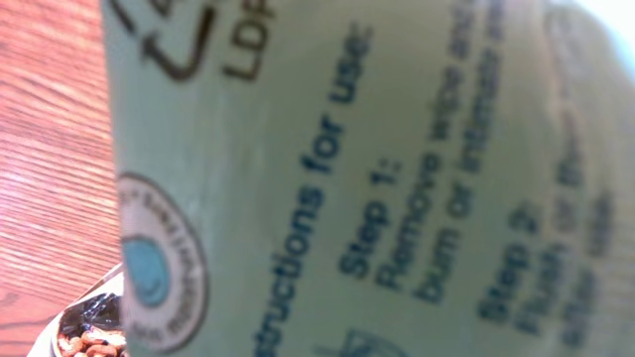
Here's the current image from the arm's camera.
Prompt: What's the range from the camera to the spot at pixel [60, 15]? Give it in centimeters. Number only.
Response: 12.6

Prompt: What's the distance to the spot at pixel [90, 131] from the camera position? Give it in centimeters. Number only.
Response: 13.8

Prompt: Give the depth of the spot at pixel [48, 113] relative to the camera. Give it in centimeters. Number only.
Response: 13.7

